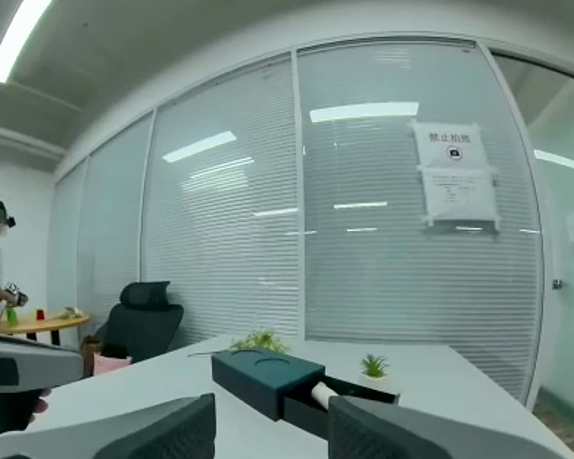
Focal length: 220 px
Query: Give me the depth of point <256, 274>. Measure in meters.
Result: Roughly 1.06 m.
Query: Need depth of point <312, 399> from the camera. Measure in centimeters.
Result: About 36 cm.
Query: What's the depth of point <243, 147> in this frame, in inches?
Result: 49 in.
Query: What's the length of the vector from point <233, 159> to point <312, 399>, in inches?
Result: Somewhere around 48 in.
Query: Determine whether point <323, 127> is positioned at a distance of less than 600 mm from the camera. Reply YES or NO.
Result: NO
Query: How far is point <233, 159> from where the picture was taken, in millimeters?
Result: Around 1257 mm.
